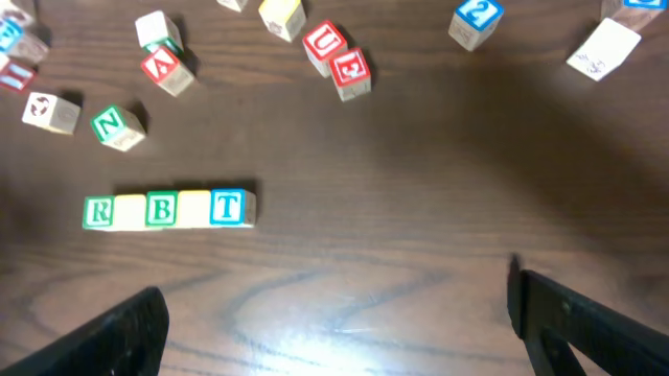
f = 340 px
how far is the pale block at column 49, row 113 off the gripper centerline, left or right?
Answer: 273 mm to the left
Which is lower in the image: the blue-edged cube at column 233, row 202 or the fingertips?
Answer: The fingertips
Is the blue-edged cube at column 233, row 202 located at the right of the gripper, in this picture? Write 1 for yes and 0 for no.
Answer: 0
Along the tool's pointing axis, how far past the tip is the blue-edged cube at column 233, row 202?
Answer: Roughly 180 mm
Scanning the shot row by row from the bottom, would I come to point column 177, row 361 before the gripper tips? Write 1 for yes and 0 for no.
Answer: 1
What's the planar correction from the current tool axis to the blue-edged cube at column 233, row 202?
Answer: 83 mm to the left; 58 mm down
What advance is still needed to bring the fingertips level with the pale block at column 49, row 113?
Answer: Roughly 250 mm
